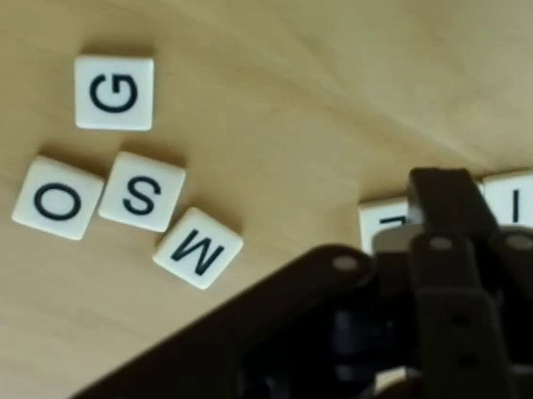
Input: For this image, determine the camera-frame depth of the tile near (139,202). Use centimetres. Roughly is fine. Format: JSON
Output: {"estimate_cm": 18}
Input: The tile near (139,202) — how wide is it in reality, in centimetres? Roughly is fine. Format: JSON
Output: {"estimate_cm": 2}
